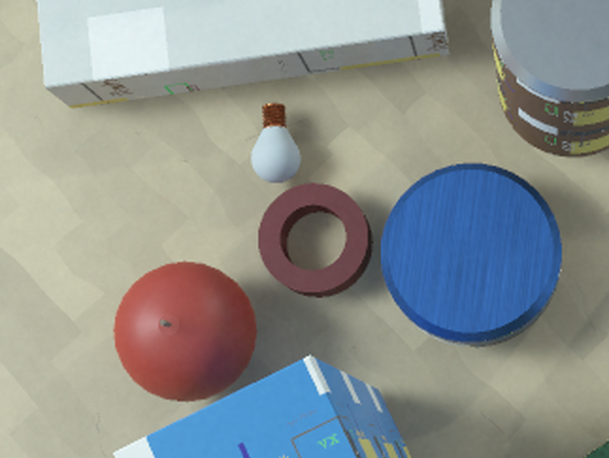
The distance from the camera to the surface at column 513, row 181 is 634 mm.
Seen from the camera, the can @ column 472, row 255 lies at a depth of 631 mm.
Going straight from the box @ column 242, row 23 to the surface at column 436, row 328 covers 173 mm.
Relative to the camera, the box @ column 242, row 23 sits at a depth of 666 mm.
